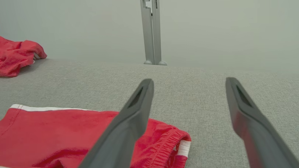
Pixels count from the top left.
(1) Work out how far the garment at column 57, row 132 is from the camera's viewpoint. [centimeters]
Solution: About 29.0 centimetres.
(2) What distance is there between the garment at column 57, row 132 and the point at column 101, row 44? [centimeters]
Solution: About 62.8 centimetres.
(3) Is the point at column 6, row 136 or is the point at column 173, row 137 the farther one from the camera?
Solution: The point at column 6, row 136.
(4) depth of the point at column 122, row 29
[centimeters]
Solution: About 79.5 centimetres.
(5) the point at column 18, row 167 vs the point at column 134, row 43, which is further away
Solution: The point at column 134, row 43.
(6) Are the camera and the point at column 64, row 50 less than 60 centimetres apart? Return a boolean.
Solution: False
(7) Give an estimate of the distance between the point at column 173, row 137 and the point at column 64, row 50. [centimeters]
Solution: About 86.1 centimetres.
